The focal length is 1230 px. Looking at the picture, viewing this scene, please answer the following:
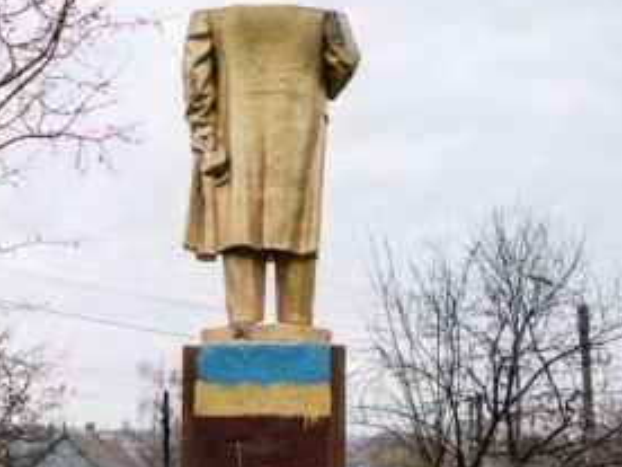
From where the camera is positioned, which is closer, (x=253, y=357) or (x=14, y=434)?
(x=253, y=357)

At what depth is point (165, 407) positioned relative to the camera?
27.1m

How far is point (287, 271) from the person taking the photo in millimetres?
8859

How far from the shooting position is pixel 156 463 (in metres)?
52.3

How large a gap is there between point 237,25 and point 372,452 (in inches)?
517

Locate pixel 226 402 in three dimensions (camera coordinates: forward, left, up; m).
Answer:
(8.26, 0.57, -1.14)

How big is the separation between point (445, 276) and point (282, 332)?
775 cm

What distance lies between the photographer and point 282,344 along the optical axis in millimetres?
8435

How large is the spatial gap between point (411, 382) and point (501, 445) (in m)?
5.50

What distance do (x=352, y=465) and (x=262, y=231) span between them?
25.2 metres

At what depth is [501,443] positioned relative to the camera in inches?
794

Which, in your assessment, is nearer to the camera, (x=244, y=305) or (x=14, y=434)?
(x=244, y=305)

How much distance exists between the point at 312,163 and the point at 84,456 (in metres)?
41.3

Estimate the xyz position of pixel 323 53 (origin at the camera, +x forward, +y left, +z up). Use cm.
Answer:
(907, -8, 130)

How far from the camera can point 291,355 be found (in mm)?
8370

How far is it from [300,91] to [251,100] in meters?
0.36

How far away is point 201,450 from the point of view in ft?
26.7

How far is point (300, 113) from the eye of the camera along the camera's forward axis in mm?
8945

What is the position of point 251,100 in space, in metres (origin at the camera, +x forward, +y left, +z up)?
(8.95, 0.43, 0.95)

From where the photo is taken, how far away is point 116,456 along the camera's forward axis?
5017 centimetres
